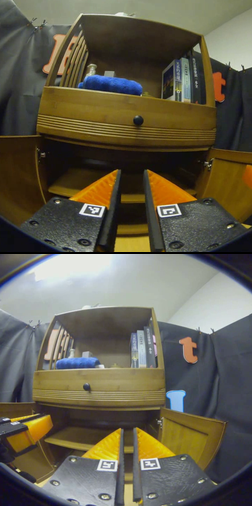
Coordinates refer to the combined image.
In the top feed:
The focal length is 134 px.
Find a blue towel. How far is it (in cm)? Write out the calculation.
Pixel: (112, 84)
Edge pixels: (83, 81), (142, 88)
Size in the image = sqrt((142 - 83)**2 + (88 - 81)**2) = 59 px
Actual size ~ 17.3 cm
Distance from the camera = focal length * actual size / size in the image = 134 * 17.3 / 59 = 39.3 cm
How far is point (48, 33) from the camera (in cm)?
63.7
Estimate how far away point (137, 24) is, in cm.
48.0
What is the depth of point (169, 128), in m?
0.344
